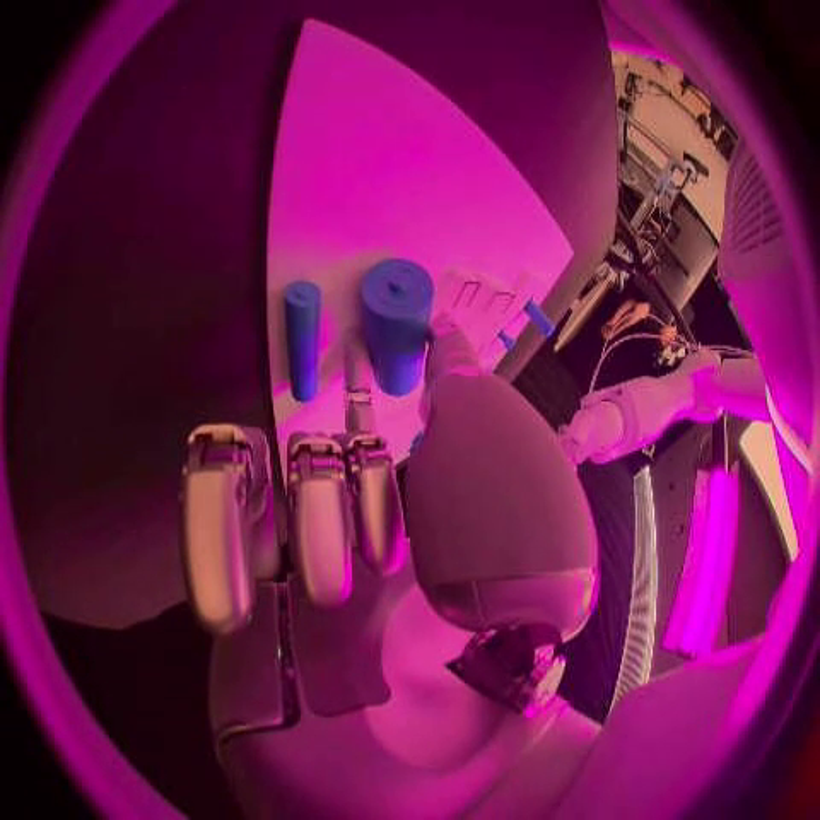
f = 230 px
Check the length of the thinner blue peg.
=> About 4.7 centimetres
